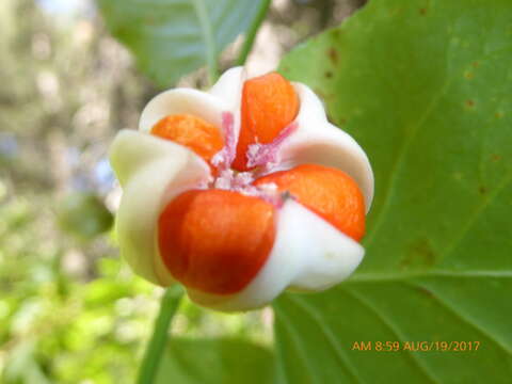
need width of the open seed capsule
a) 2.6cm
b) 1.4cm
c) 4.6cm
b

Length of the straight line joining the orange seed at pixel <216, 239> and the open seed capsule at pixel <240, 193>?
0.3cm

